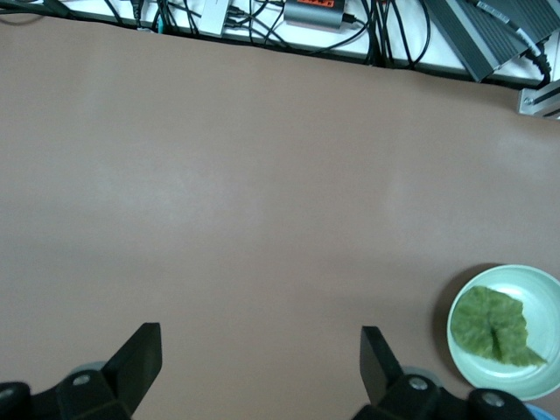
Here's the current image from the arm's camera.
Q1. So how far away from us is the lettuce near <497, 325> in this picture? No need to be exact.
A1. 51 cm

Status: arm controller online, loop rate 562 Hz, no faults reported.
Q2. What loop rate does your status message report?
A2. The reported loop rate is 562 Hz.

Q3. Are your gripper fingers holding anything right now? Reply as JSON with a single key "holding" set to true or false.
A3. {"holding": false}

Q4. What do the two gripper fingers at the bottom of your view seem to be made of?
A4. They seem to be made of black plastic or dark-coated metal, with metal screws.

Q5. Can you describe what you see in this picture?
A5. A leafy green item sits on a round, pale green dish on a plain beige surface, with two black gripper fingers at the bottom and a jumble of black cables and electronic devices along the top.

